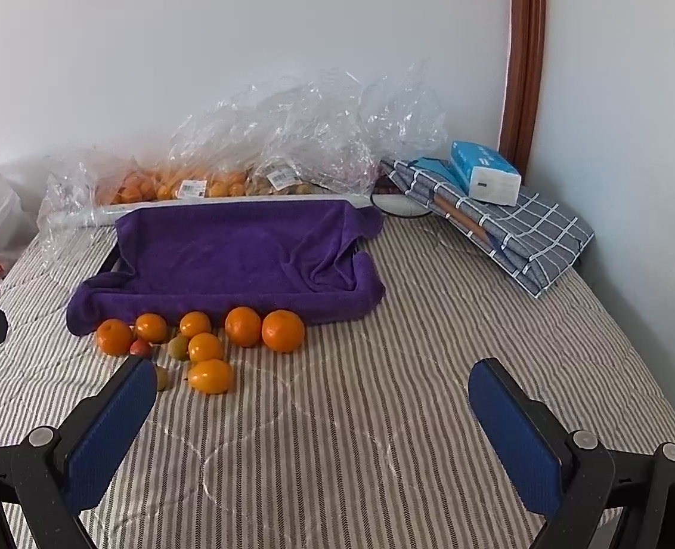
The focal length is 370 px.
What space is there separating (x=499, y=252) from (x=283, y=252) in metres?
0.28

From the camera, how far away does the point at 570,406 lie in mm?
302

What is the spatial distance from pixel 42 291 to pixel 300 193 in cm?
43.6

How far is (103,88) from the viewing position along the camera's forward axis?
524 mm

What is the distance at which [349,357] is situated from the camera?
1.181 feet

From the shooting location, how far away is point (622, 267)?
46.0 cm

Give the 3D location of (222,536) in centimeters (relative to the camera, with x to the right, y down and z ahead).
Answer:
(-8.1, 19.8, 21.3)

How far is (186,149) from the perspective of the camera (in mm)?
601

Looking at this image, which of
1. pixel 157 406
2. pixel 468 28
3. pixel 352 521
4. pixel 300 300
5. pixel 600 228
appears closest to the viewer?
pixel 352 521

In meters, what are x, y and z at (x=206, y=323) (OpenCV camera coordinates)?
(-0.134, 0.051, 0.359)

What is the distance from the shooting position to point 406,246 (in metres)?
0.51

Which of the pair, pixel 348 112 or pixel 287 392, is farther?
pixel 348 112

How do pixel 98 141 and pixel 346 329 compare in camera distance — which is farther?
pixel 98 141

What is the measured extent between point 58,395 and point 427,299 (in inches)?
16.83

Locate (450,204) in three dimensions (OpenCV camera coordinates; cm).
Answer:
(16.0, -9.7, 49.5)

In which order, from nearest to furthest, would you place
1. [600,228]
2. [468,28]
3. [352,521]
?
[352,521] → [600,228] → [468,28]

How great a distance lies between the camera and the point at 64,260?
461mm

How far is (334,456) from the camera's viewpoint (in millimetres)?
276

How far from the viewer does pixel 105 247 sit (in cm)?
49.2

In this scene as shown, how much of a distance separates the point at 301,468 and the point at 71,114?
73.6 centimetres

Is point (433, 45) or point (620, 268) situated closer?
point (620, 268)

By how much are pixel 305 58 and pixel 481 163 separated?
1.162 feet

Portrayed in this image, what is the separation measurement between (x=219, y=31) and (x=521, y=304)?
0.64 m
